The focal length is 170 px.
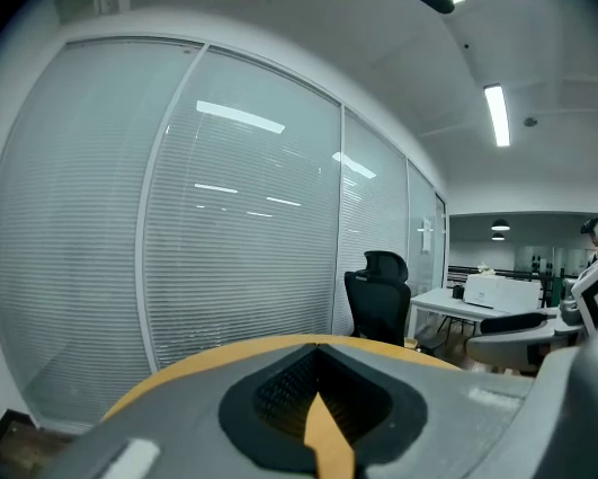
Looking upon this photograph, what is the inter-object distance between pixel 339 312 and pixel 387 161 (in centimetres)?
148.2

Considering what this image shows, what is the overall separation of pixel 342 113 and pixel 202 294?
155.3 centimetres

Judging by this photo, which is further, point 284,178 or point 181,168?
point 284,178

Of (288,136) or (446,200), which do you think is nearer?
(288,136)

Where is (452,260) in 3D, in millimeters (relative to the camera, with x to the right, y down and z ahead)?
(3713, 422, 3198)

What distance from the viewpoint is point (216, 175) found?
0.76 meters

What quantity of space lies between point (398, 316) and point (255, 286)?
0.71 meters

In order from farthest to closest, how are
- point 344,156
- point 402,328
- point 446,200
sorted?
point 446,200 > point 344,156 > point 402,328

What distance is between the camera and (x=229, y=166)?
0.79 metres

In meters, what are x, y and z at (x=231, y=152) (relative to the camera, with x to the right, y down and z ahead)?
(-0.337, -0.435, 0.794)

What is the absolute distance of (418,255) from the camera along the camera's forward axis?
181.5cm

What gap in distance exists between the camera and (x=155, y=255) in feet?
2.03

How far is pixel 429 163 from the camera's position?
7.310 ft

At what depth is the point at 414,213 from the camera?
69.98 inches

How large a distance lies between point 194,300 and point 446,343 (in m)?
2.72

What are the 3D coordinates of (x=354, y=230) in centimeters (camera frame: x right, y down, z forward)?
(39.2, -6.9, 117.9)

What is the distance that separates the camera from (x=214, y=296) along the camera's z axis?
2.376 feet

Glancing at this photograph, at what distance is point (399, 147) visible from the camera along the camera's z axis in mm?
1643

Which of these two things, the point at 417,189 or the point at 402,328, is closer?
the point at 402,328

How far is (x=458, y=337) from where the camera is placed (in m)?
1.55

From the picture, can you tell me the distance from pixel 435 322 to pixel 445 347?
0.80 meters

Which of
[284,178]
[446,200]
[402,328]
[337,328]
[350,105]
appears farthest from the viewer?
[446,200]

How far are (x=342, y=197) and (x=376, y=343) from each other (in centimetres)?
90.6
